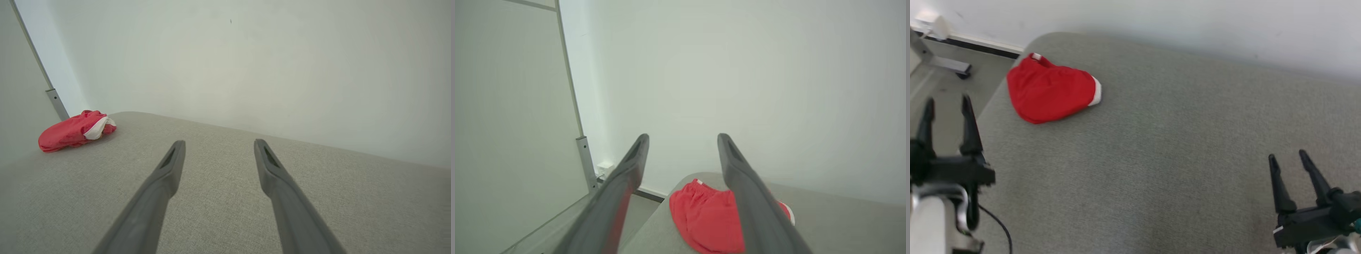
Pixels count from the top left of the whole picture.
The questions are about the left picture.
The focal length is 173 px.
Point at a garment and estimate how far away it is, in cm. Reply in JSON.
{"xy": [72, 131], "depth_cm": 34.8}
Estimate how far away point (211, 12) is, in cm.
48.5
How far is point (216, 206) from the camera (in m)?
0.225
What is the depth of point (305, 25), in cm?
40.3
